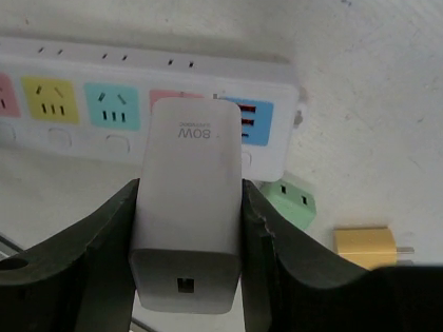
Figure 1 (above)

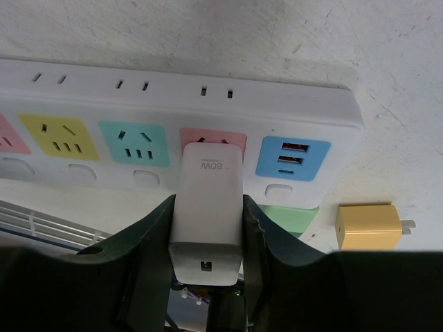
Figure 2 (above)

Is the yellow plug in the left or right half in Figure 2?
right

